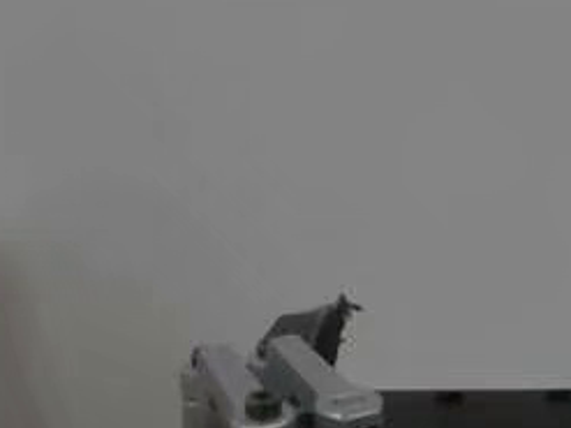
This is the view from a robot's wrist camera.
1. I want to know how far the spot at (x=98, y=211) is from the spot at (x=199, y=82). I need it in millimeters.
147
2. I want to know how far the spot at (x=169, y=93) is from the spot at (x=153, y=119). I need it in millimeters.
26
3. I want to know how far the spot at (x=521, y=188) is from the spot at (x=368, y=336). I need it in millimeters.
192
